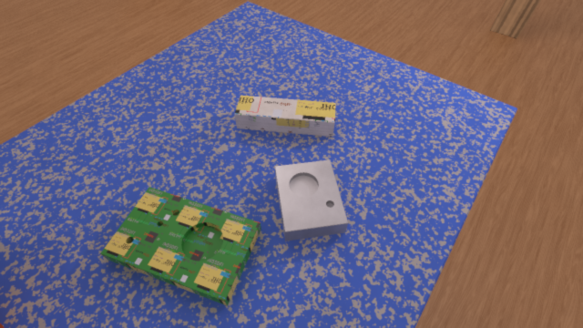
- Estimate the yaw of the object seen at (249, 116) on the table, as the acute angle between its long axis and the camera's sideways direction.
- About 6°
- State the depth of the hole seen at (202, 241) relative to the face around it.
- About 9 mm
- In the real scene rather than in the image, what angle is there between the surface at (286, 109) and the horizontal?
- About 0°
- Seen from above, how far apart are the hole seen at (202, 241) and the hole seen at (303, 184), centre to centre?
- About 132 mm
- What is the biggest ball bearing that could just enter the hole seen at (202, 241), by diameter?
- About 45 mm
